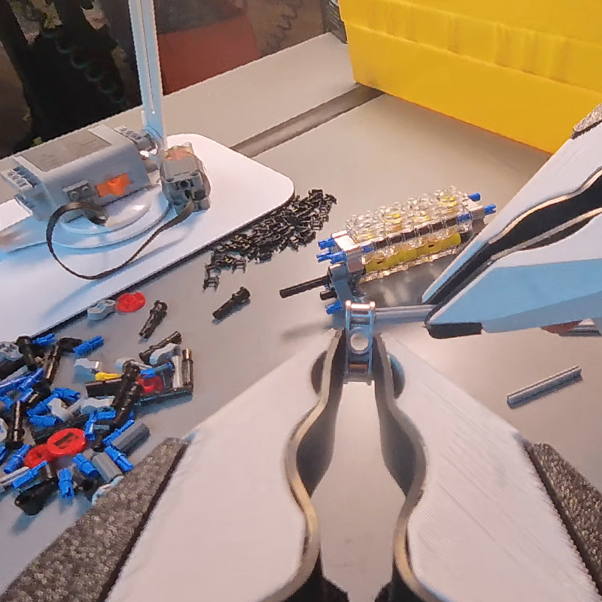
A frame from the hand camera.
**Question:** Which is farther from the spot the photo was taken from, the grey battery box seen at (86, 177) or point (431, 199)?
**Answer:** the grey battery box seen at (86, 177)

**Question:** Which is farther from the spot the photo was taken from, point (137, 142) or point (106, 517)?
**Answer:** point (137, 142)

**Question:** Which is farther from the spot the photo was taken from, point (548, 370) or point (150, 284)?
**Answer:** point (150, 284)

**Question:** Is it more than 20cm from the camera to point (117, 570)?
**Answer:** no

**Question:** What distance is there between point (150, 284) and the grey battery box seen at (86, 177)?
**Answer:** 9.0cm

